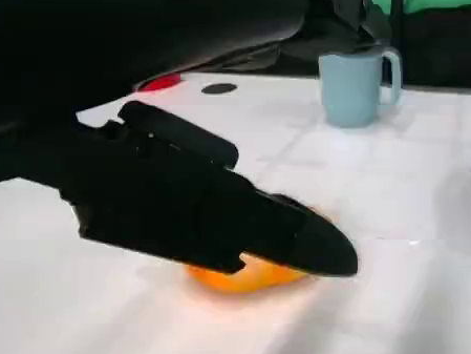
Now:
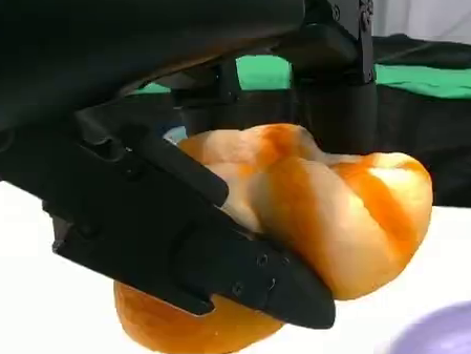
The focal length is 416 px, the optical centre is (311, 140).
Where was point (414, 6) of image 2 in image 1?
out of view
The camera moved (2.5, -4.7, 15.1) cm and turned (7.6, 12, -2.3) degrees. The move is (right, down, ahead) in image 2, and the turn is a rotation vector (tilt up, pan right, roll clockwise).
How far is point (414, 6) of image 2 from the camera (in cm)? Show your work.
Match in image 1: out of view, so can't triangulate
Depth by eye ≈ 198.5 cm
